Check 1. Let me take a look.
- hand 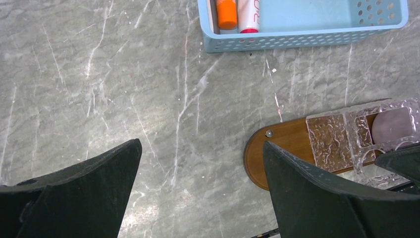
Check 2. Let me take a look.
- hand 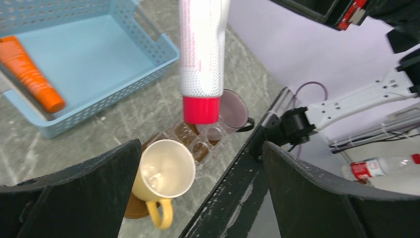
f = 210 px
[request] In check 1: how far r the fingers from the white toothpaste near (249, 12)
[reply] approx. 0.251m
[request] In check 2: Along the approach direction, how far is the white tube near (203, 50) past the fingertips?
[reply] approx. 0.041m
